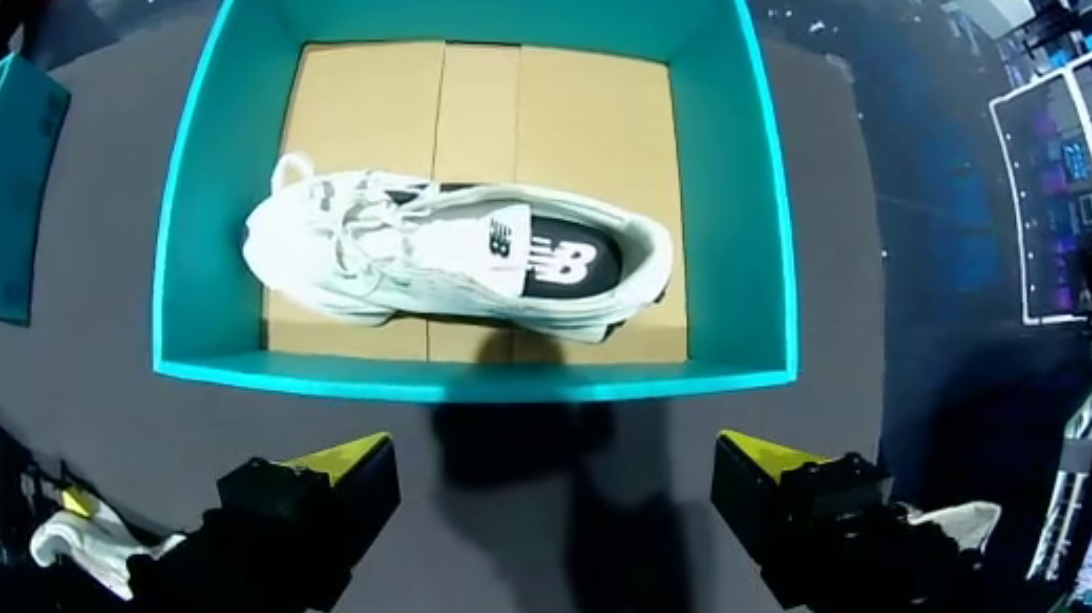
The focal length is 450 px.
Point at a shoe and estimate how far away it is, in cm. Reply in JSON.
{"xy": [362, 248], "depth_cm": 23.9}
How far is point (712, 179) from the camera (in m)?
0.319
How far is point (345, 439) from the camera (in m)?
0.313
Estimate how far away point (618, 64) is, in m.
0.379
